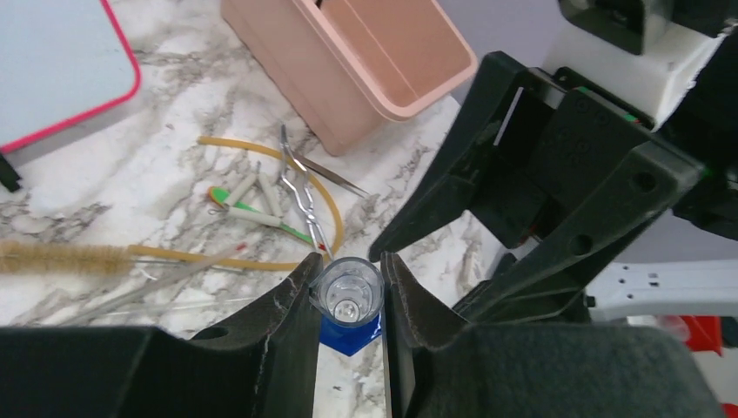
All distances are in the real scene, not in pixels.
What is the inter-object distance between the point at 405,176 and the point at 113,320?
0.39 meters

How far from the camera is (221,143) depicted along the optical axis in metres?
0.41

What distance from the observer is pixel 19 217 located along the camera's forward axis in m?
0.30

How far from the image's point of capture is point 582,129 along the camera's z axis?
0.533 feet

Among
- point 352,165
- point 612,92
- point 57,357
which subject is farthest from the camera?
point 352,165

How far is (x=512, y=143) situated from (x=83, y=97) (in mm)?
349

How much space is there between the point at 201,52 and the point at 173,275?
269 mm

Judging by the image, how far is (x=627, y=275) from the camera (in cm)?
42.9

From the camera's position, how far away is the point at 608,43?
152mm

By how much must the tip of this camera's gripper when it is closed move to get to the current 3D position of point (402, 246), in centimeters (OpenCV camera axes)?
(2.4, 0.0, 6.3)

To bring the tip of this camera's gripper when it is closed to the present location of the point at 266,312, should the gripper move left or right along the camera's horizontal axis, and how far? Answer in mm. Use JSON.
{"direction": "left", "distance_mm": 17}

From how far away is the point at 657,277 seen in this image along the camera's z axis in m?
0.41

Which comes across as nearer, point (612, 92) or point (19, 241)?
point (612, 92)

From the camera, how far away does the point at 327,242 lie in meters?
0.44

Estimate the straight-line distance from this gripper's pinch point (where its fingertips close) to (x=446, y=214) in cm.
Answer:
8.7

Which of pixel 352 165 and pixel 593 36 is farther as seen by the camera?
pixel 352 165

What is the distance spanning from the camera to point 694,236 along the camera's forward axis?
2.096 ft

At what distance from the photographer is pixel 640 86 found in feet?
0.49

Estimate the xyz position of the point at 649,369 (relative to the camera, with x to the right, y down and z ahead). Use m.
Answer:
(0.024, 0.014, 0.032)

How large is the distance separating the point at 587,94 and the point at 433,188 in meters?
0.08

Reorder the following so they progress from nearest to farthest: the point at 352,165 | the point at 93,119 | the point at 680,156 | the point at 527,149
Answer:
1. the point at 680,156
2. the point at 527,149
3. the point at 93,119
4. the point at 352,165

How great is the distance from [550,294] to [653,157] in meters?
0.08

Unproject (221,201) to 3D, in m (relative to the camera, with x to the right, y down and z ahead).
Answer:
(-0.155, -0.012, 0.386)

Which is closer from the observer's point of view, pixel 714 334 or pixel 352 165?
pixel 352 165

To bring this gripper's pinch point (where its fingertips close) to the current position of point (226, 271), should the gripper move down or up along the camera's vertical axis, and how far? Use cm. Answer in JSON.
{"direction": "down", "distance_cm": 3.9}

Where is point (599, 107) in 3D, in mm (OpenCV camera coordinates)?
(94, -44, 154)
